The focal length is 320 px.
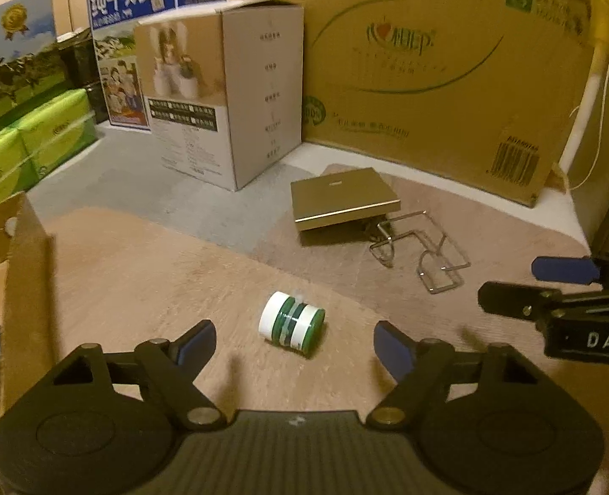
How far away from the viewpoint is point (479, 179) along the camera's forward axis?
0.335 m

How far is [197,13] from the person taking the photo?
20.0 cm

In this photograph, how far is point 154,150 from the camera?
1.263 feet

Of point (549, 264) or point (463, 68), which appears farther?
point (463, 68)

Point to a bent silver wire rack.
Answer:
(425,256)

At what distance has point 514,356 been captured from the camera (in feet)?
0.253

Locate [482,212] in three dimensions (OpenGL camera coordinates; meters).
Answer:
(0.199, 0.039, -0.312)

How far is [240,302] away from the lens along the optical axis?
22.2 centimetres

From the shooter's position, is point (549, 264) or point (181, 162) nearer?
point (549, 264)

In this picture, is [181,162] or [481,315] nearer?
[481,315]

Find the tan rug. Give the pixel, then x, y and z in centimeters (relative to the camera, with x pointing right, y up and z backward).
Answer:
(144, 276), at (-13.0, -2.4, -23.4)

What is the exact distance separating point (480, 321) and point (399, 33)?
0.942 feet

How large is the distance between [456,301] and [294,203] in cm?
16.0

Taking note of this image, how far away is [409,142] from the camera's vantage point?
0.347 m

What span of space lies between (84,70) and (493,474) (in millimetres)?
668

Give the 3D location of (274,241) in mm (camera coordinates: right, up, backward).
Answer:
(-26, 5, -269)

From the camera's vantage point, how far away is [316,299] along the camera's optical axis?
22.7cm

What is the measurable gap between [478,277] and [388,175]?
161 mm

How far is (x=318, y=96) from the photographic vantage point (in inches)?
13.97
